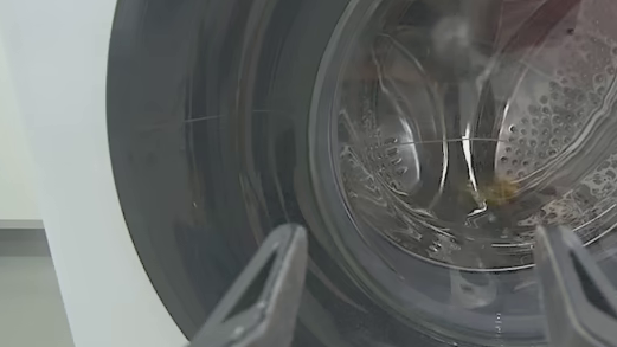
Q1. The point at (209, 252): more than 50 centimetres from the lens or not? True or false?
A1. false

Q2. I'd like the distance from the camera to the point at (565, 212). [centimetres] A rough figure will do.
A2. 40 centimetres

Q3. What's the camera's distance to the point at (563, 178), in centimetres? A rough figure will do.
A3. 39 centimetres

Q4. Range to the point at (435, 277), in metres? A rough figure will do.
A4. 0.40 metres

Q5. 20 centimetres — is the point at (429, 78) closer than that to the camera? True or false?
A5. false

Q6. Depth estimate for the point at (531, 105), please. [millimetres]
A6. 368 millimetres

